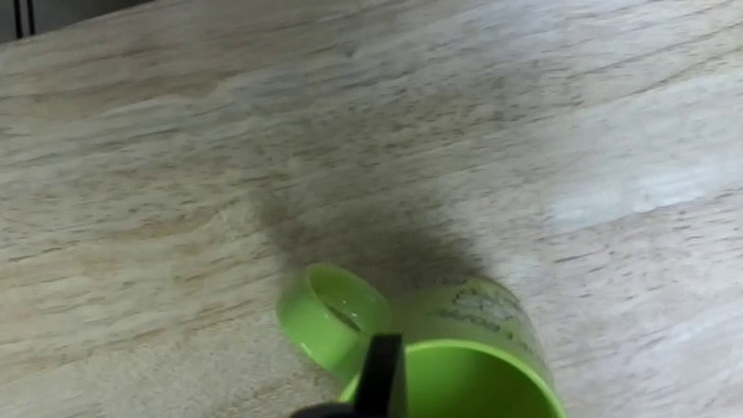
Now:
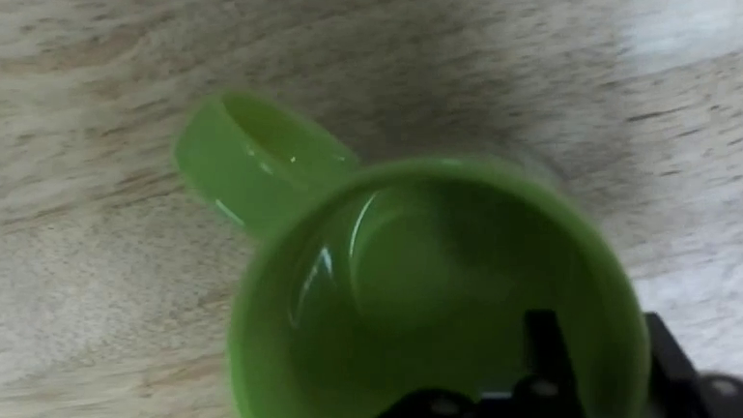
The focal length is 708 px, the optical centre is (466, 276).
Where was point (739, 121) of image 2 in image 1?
[628, 261]
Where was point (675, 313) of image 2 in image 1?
[594, 389]
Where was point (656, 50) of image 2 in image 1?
[570, 217]
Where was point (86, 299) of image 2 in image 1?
[170, 395]
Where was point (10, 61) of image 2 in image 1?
[119, 232]
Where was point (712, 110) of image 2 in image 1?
[610, 254]
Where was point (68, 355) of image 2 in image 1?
out of view
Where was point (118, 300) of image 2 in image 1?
[194, 395]
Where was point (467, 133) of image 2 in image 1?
[445, 273]
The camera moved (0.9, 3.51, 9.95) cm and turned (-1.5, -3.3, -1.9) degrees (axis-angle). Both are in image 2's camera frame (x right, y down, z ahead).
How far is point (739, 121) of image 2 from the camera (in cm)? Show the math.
In image 1: (628, 261)
Lens distortion: small
Without the rotation = (628, 261) rotated by (1.5, 3.3, 1.9) degrees = (672, 248)
Disparity in y = 248 − 121 = 127 px
Pixels from centre = 248 − 276 = -28 px
Depth = (focal length × move down − pixels from centre × move ahead) / disparity = (708 × 3.51 − (-28) × 9.95) / 127 = (2485.08 − (-278.6)) / 127 = 2763.68 / 127 = 21.8 cm
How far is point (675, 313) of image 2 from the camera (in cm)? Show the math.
In image 1: (594, 389)
Lens distortion: small
Without the rotation = (594, 389) rotated by (1.5, 3.3, 1.9) degrees = (632, 376)
Disparity in y = 376 − 313 = 63 px
Pixels from centre = 376 − 276 = 100 px
Depth = (focal length × move down − pixels from centre × move ahead) / disparity = (708 × 3.51 − 100 × 9.95) / 63 = (2485.08 − 995) / 63 = 1490.08 / 63 = 23.7 cm
